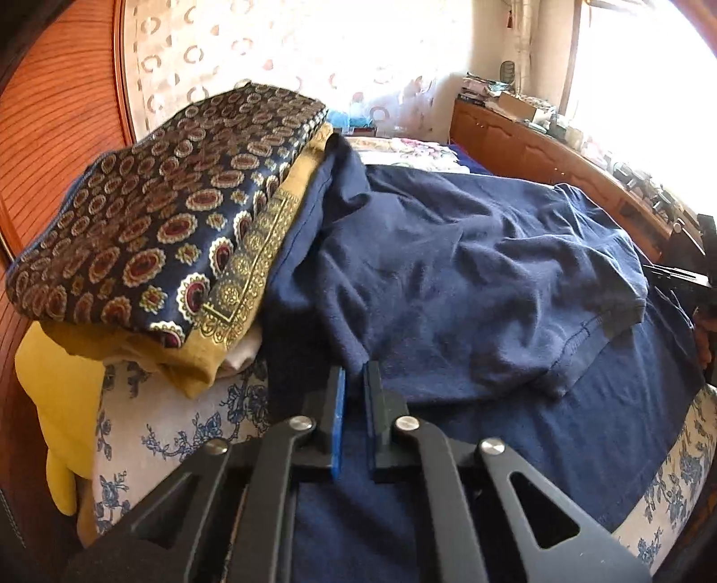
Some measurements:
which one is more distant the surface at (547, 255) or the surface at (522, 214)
the surface at (522, 214)
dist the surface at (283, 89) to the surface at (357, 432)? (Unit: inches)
12.9 in
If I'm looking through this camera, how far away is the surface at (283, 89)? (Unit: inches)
9.3 in
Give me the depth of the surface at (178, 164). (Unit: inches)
5.0 in
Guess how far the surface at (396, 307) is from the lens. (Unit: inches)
5.9 in
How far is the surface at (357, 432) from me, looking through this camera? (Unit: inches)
4.3 in
